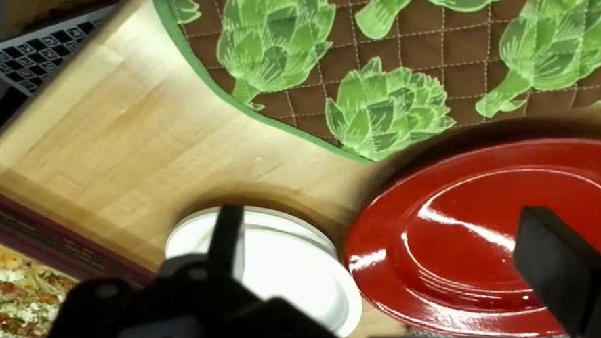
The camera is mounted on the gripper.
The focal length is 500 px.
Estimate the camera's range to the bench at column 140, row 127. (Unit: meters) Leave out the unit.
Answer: 0.355
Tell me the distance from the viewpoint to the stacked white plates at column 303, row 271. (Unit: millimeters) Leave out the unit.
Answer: 444
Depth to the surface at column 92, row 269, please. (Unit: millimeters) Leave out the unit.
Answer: 446
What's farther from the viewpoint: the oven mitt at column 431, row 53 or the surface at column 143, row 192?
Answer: surface at column 143, row 192
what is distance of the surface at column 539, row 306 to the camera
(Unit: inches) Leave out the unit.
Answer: 17.4
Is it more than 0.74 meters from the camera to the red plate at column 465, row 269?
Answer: no
